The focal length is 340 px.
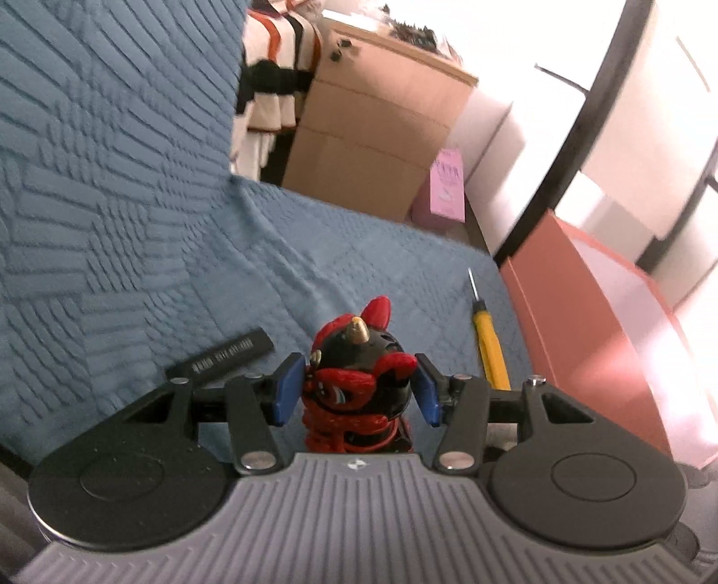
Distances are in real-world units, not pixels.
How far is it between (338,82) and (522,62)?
0.829 metres

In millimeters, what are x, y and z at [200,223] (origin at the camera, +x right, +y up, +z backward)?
(-157, 56, -300)

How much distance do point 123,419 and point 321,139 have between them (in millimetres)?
929

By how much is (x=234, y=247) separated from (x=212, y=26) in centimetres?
20.7

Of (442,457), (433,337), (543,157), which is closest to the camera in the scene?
(442,457)

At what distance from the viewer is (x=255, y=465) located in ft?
0.187

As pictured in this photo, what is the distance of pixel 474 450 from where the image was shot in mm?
63

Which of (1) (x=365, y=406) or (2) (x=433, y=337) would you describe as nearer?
(1) (x=365, y=406)

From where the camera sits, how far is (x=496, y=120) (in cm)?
121.3

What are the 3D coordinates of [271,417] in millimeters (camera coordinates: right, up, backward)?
(-27, -42, -95)

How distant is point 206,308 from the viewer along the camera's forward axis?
25.1cm

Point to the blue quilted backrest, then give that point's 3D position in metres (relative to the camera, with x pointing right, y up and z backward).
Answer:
[112, 135], at (-0.146, 0.085, -0.143)

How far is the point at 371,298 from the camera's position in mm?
316

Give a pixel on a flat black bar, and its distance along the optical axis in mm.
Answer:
(222, 357), 219 mm

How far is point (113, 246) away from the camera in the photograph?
0.172 m

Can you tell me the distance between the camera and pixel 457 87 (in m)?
0.757

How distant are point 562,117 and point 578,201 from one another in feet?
1.154

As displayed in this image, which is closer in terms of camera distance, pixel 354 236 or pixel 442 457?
pixel 442 457

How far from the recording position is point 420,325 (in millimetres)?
312
